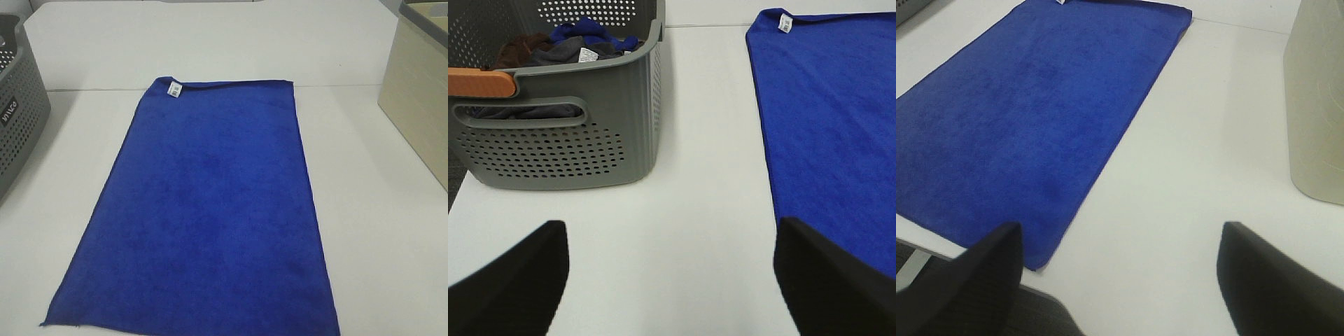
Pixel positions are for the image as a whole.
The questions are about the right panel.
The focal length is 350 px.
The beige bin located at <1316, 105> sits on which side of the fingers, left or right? Right
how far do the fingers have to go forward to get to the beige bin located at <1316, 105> ~27cm
